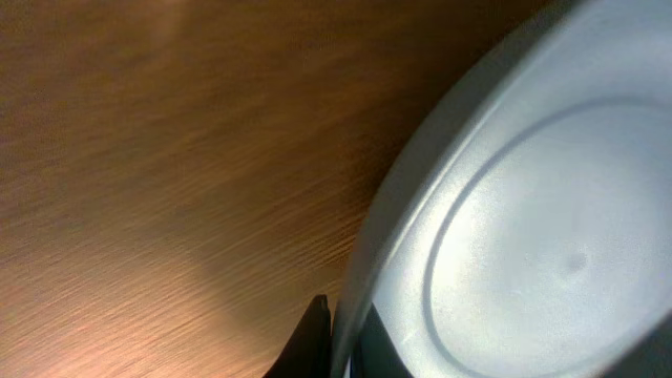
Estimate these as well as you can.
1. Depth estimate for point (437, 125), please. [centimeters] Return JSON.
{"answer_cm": 9.6}
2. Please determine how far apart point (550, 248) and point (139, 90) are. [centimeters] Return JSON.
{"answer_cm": 13.6}
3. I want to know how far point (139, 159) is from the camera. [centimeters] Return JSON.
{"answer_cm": 9.2}
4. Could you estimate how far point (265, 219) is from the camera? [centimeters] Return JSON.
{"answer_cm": 10.3}
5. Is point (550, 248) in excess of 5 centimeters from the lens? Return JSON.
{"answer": true}
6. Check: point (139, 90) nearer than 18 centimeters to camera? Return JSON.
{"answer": true}
